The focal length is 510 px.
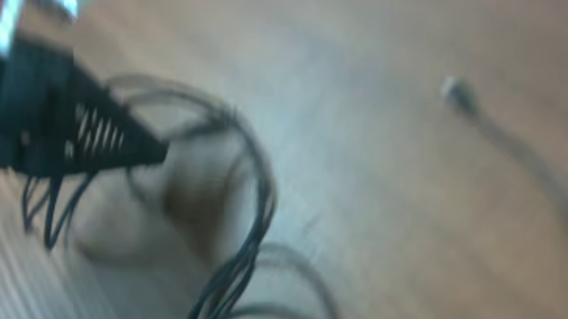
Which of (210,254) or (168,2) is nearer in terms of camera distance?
(210,254)

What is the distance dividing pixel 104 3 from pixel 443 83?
32.3 centimetres

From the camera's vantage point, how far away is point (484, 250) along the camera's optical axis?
0.901 feet

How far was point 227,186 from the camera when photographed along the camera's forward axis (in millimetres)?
340

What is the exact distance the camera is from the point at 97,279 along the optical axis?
0.332 m

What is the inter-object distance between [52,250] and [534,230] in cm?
31.2

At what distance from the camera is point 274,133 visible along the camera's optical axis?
1.154 ft

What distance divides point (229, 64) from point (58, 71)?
16.3 cm

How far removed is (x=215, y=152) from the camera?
1.175 ft

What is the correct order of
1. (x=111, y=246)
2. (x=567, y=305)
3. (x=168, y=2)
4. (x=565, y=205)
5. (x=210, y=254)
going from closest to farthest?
1. (x=567, y=305)
2. (x=565, y=205)
3. (x=210, y=254)
4. (x=111, y=246)
5. (x=168, y=2)

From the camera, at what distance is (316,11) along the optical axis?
0.399 metres

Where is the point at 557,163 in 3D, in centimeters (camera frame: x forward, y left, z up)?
(28.8, -15.3, -0.3)

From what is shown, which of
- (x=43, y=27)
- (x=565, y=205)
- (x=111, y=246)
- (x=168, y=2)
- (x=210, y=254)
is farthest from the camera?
(x=43, y=27)

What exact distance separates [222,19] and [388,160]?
0.637 feet

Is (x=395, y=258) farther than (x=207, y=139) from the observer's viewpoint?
No

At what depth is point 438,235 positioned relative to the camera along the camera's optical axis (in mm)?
285

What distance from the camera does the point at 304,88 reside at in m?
0.365

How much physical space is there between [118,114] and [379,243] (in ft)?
0.546

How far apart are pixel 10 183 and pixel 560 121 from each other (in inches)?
15.56

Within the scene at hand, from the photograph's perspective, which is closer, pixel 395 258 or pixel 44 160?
pixel 44 160

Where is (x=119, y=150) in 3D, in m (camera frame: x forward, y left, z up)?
(0.292, 0.095, 0.005)

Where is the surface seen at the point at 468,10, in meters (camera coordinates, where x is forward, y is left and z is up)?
(0.360, -0.126, 0.101)

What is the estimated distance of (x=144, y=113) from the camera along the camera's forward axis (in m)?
0.396
